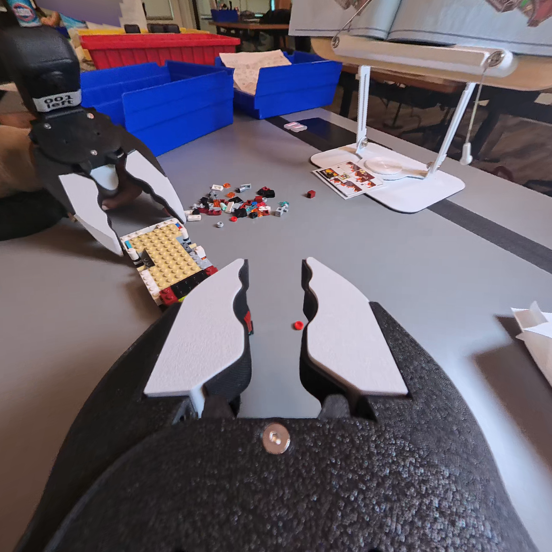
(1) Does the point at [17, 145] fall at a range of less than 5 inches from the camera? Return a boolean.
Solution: False
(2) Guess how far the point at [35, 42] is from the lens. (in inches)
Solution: About 7 inches from the camera.
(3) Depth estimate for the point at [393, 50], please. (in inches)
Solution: 10 inches or so.
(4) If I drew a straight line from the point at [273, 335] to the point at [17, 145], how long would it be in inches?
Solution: My estimate is 14 inches.
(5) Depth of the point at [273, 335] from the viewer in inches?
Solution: Looks like 8 inches.
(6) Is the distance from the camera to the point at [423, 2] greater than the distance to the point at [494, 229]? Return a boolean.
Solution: False
